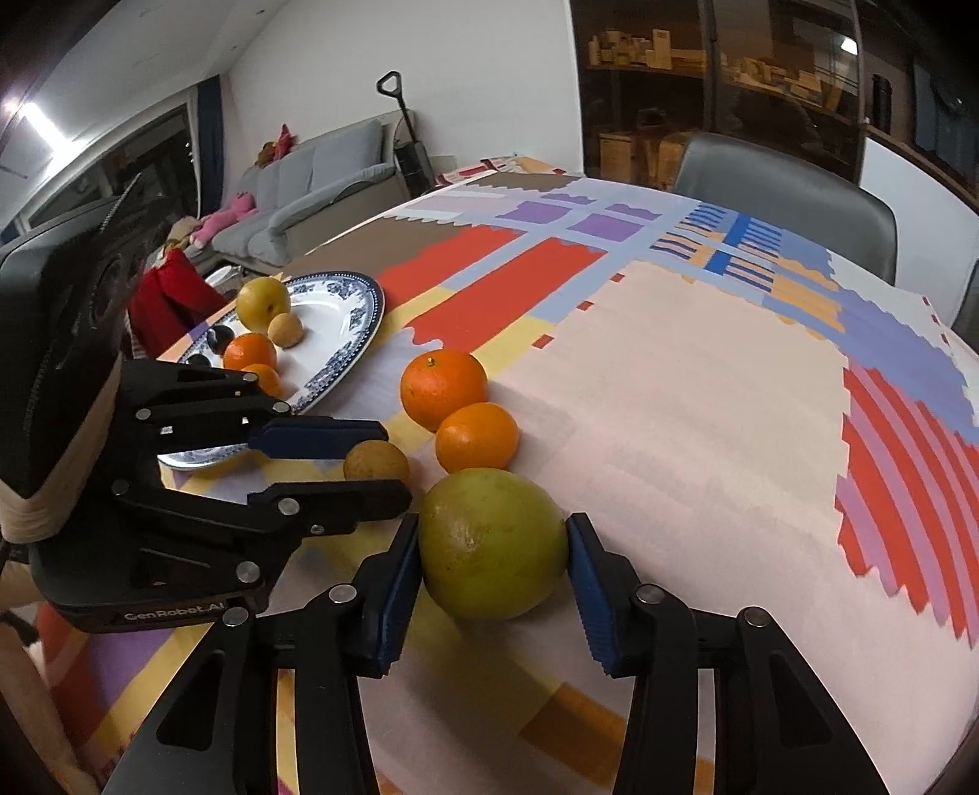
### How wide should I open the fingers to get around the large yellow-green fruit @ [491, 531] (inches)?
1.7

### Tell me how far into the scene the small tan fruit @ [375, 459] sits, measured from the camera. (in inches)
5.5

